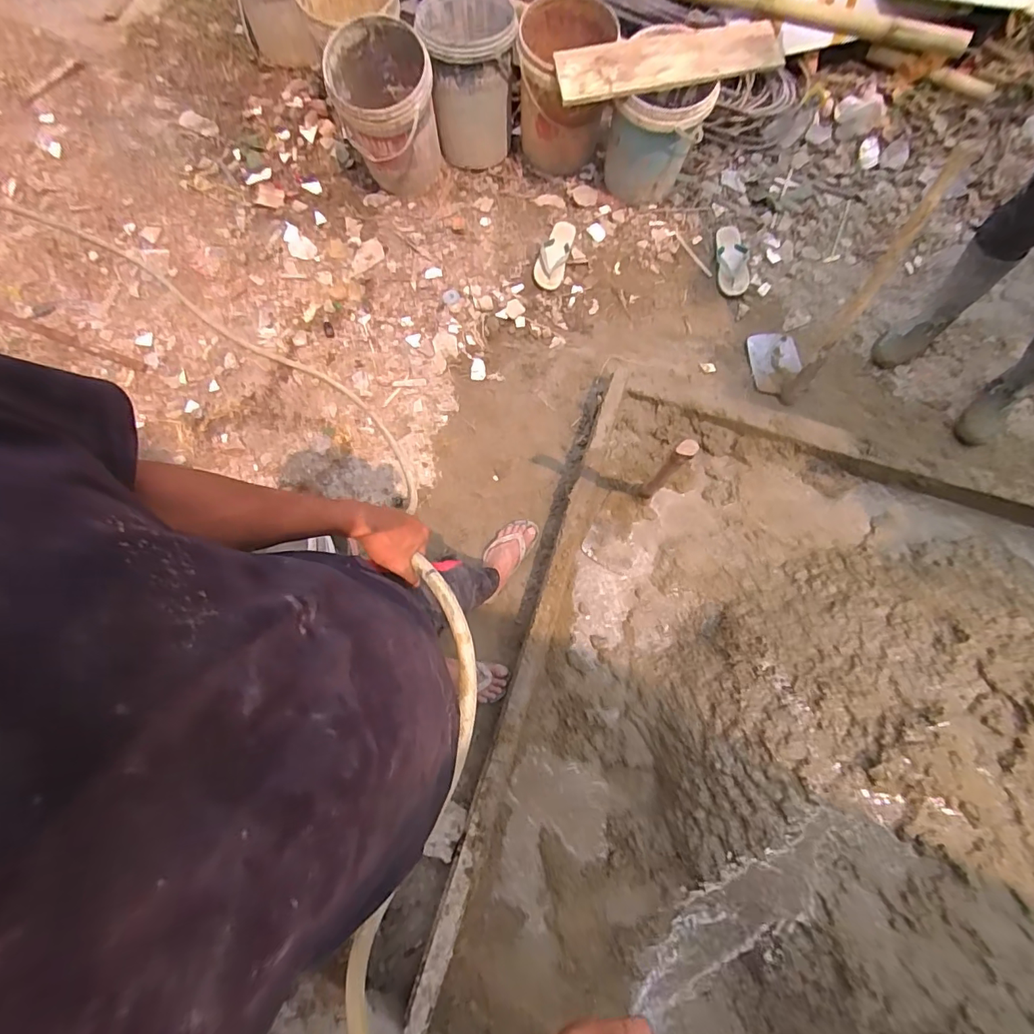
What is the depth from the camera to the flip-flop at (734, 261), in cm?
163.7
